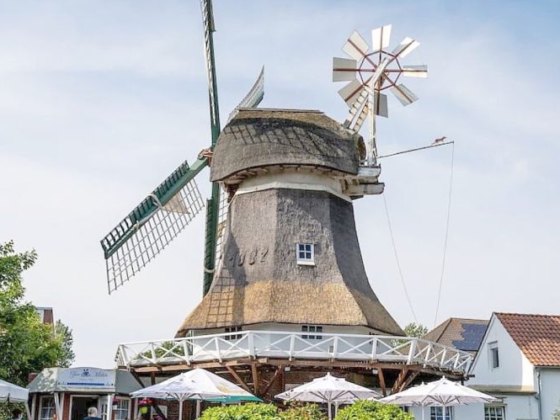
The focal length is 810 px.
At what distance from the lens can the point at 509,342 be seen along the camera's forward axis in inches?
955

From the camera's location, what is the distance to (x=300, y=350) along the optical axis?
19503 millimetres

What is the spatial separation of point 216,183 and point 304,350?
8.45 meters

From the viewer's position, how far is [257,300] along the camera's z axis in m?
21.1

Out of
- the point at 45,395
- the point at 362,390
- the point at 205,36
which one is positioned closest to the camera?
the point at 362,390

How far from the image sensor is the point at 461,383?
945 inches

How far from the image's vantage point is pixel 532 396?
22.7 meters

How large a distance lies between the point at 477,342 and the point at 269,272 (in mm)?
25733

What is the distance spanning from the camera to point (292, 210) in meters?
22.7

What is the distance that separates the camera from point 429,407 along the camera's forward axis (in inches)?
899

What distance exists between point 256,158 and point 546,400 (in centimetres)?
1063

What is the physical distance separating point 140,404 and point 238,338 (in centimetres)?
323

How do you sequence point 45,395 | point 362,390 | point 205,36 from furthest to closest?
point 205,36
point 45,395
point 362,390

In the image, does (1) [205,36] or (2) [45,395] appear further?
(1) [205,36]

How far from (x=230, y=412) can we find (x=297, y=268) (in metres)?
8.72

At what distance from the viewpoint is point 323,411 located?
20.7 metres

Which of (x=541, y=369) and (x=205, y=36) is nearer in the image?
(x=541, y=369)

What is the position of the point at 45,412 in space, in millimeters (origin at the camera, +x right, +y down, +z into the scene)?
(-5968, 5139, 20874)

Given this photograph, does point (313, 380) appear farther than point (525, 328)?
No

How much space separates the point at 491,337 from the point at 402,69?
8963 mm

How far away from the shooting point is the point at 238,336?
21093 mm

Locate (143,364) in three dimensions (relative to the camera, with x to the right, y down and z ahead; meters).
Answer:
(-3.44, 3.89, 20.62)

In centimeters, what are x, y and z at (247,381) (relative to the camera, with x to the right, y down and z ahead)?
(-81, 425, 2012)
